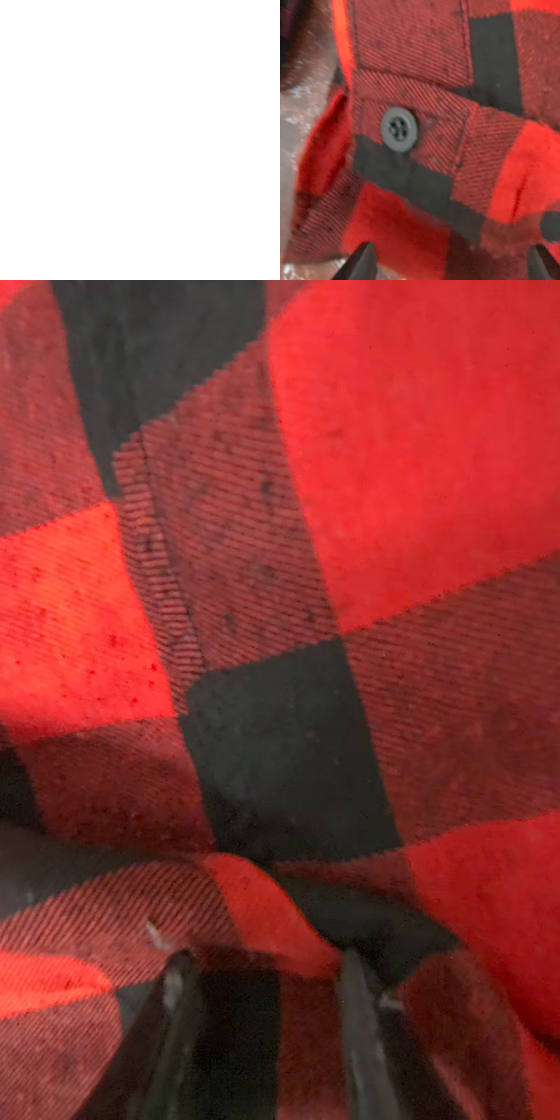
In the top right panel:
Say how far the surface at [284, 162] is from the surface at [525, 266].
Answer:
10.8cm
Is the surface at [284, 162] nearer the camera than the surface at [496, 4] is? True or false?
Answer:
false
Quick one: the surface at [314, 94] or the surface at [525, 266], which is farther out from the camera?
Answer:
the surface at [314, 94]
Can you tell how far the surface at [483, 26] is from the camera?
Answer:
7.7cm
